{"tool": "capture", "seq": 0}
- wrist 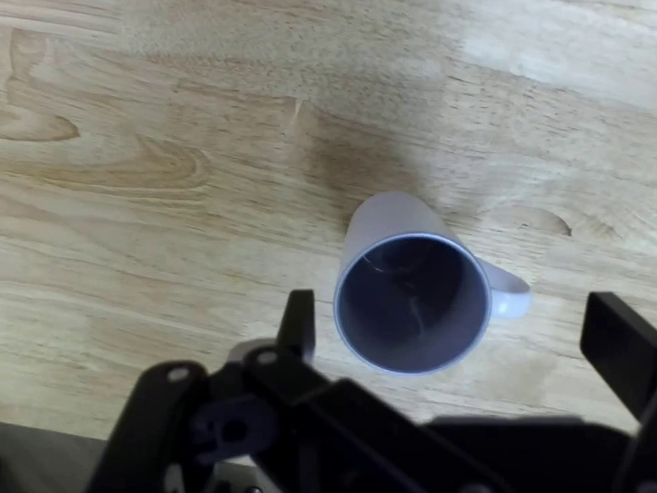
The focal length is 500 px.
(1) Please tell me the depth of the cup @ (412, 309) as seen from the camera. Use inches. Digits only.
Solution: 13.3
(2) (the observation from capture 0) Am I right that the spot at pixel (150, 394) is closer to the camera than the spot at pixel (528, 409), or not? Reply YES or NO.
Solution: YES
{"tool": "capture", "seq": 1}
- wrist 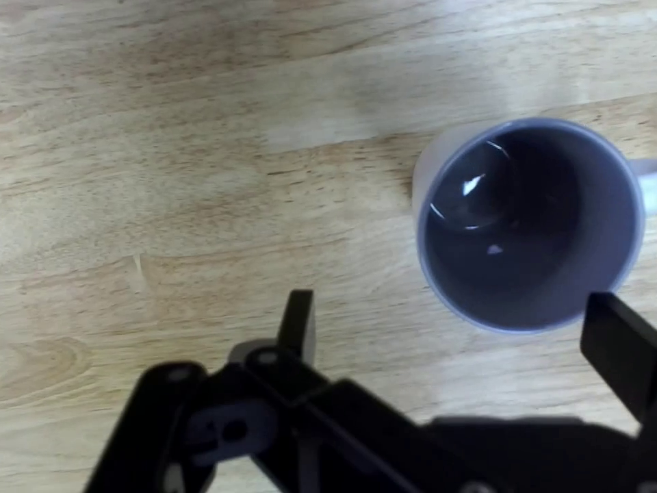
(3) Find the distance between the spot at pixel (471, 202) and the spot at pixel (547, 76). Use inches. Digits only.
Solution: 3.3
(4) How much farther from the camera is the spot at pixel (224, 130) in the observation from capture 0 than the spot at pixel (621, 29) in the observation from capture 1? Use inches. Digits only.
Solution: 3.6
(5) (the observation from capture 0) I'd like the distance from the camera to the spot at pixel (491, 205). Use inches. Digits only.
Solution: 14.7
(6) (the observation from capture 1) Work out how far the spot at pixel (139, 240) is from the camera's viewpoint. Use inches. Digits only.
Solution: 13.2
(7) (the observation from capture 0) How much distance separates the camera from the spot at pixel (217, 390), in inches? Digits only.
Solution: 4.5
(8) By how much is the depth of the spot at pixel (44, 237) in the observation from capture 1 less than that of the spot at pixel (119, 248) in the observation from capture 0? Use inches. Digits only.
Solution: 2.2
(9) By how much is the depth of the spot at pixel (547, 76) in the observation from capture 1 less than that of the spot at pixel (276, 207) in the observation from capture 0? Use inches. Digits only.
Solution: 3.8
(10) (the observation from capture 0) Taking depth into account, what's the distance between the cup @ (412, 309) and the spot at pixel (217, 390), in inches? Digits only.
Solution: 9.4
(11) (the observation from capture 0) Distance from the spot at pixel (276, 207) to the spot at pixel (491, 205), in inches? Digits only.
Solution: 6.4
